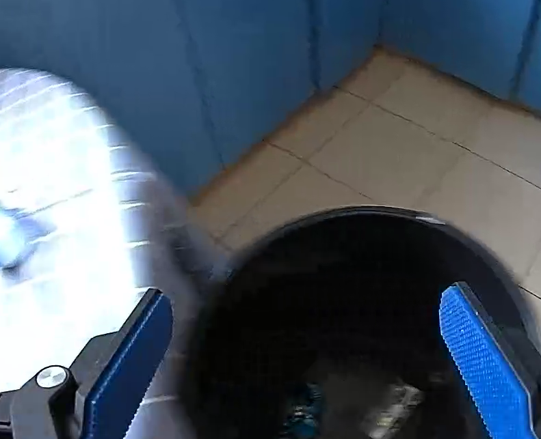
Need depth of the point at [233, 148] from the camera. (Unit: millimetres) Return JSON.

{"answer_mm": 1002}

What's the depth to the point at [267, 107] in millimetres? Return JSON.

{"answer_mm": 1014}

How much more distant from the viewpoint is the point at [468, 55] than the point at [505, 419] in millimetres? Return JSON.

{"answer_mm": 1002}

